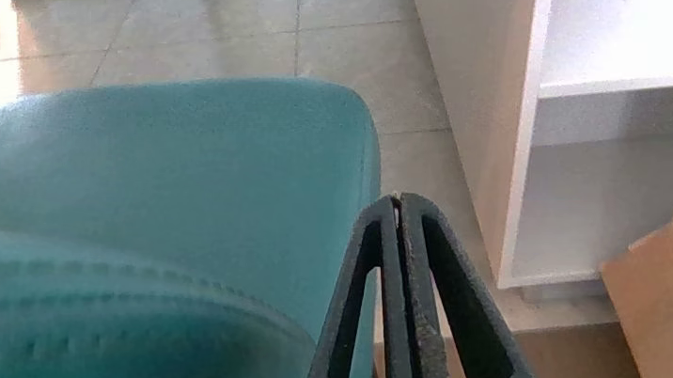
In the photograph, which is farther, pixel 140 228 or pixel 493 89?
pixel 493 89

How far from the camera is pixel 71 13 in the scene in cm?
224.4

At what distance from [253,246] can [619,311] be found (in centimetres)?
71.8

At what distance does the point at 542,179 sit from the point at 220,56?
1.165 meters

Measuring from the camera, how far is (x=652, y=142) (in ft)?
3.673

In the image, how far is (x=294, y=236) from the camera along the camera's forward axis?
0.351 meters

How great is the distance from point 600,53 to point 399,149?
0.741 meters

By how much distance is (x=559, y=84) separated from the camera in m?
0.706

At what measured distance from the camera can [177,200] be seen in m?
0.376

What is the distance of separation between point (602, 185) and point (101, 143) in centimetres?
89.8

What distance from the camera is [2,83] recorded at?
6.300ft

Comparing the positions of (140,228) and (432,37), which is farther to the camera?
(432,37)

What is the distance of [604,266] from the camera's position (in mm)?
930

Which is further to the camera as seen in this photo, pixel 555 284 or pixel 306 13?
pixel 306 13

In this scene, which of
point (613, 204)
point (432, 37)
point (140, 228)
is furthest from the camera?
point (432, 37)

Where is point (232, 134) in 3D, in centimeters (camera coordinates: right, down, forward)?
(-7.1, -3.7, 42.6)

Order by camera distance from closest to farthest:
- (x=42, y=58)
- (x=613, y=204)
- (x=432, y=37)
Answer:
1. (x=613, y=204)
2. (x=432, y=37)
3. (x=42, y=58)

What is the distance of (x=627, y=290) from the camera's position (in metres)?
0.879

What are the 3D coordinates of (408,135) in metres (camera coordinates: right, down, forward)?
(0.182, -0.129, 1.506)

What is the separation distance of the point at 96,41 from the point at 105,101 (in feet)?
5.779

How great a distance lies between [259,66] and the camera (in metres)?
1.843

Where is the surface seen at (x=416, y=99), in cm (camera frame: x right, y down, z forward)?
(21.8, -23.7, 162.4)

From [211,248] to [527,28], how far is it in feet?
1.618
